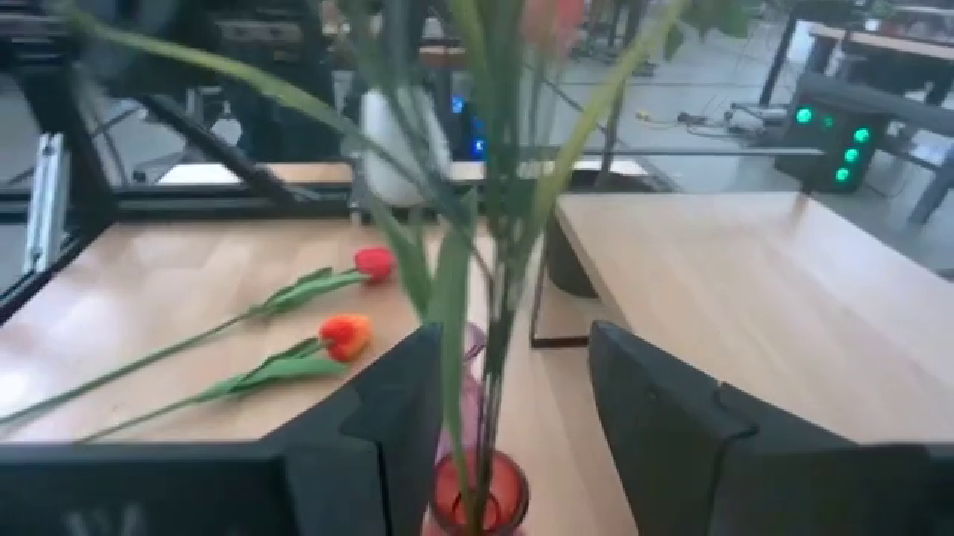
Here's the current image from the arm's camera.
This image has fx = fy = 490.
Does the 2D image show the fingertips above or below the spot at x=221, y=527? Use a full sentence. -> In the 2D image, the fingertips are above the spot at x=221, y=527.
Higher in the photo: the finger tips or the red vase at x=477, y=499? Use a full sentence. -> The finger tips are higher in the photo.
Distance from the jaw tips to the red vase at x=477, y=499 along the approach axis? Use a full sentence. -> Measured along the approach axis, the fingertips are short of the red vase at x=477, y=499 by 5.6 cm.
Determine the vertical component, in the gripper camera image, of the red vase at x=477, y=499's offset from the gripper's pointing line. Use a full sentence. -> Measured in the wrist cam image, the red vase at x=477, y=499's vertical distance from the end effector's aim line is 10.3 cm down.
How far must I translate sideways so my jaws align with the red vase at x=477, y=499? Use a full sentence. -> Seen from the wrist camera, the red vase at x=477, y=499 is offset from the fingertips by 1.0 cm left.
